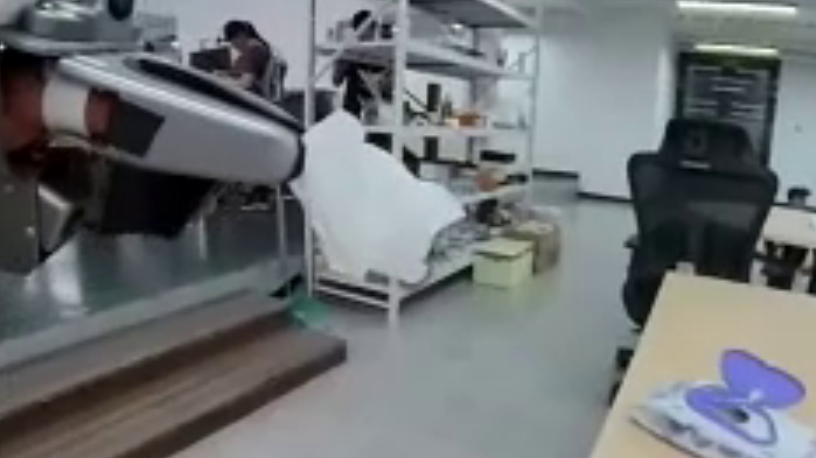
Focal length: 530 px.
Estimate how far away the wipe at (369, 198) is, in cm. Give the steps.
Actual span ≈ 4.9 cm
Edges: (323, 259), (398, 162)
Span in pixels = √((398 - 323)² + (259 - 162)²) = 123 px
Depth = focal length × actual span / span in pixels = 530 × 4.9 / 123 = 21.1 cm
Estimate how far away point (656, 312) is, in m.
0.988
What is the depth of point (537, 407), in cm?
213.4
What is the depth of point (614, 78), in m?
5.753
